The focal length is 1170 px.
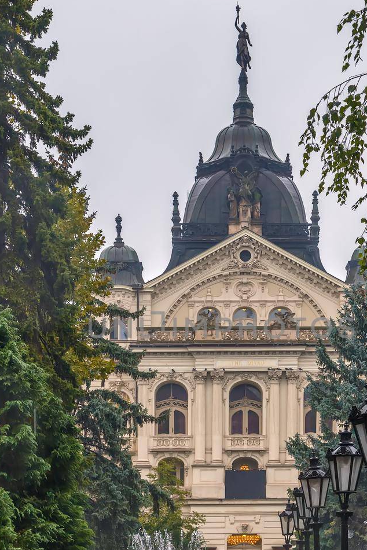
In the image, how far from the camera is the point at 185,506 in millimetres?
62645

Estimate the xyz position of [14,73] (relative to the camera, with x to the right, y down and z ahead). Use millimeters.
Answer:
(-3740, -4442, 26183)

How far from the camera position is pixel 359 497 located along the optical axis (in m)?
42.4

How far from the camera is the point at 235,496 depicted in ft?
216

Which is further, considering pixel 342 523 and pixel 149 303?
pixel 149 303

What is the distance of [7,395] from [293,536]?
135ft

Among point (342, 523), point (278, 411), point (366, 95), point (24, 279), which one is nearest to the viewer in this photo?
point (366, 95)

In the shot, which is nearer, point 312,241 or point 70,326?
point 70,326

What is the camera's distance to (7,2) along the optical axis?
85.4ft

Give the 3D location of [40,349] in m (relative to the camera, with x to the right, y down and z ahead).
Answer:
(-2.97, 1.55, 24.39)

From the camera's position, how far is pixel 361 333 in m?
41.6

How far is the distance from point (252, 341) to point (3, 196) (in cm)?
4259

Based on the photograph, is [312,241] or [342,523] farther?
[312,241]

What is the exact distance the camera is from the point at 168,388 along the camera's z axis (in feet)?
223

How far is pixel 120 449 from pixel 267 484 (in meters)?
27.9

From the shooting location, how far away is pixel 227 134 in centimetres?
7810

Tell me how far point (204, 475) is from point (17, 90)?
43343 millimetres

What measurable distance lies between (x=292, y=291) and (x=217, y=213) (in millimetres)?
9413

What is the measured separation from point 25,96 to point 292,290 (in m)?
42.9

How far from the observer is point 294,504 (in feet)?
93.8

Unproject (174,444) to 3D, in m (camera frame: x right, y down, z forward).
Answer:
(-0.52, 9.70, 66.63)

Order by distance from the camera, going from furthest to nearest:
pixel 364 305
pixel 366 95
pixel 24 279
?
pixel 364 305, pixel 24 279, pixel 366 95

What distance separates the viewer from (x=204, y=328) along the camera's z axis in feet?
222
